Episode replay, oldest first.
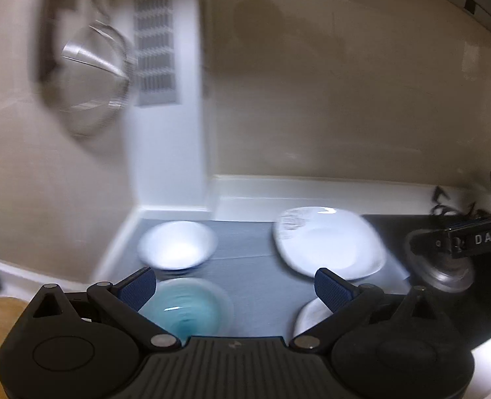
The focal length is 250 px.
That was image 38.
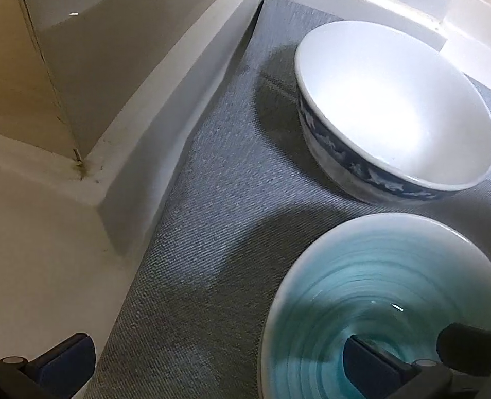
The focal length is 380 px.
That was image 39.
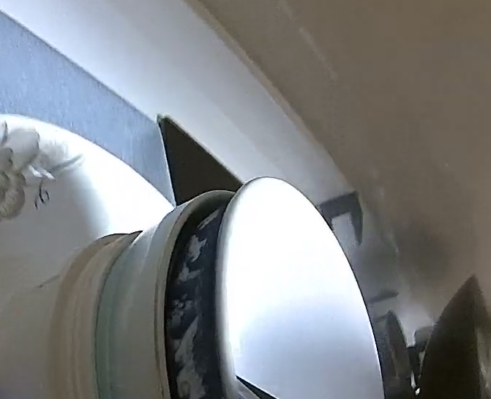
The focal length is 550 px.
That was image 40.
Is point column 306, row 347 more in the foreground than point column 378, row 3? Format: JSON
{"estimate": true}
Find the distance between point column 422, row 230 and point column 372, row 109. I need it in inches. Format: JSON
{"estimate_in": 9.5}
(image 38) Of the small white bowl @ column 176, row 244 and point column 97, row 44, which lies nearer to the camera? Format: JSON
{"estimate": "point column 97, row 44"}
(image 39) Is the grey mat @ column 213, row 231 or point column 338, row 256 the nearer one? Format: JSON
{"estimate": "point column 338, row 256"}
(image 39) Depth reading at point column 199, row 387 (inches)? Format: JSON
{"estimate_in": 5.9}
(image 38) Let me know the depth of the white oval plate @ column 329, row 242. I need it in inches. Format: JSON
{"estimate_in": 18.7}
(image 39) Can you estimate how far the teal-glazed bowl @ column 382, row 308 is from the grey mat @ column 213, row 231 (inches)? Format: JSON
{"estimate_in": 3.6}
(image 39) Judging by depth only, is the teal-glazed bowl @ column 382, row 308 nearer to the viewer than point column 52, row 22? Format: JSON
{"estimate": false}
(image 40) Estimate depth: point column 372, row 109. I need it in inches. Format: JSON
{"estimate_in": 25.0}
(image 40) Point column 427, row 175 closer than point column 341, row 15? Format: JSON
{"estimate": false}
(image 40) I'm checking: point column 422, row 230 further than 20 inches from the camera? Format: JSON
{"estimate": true}
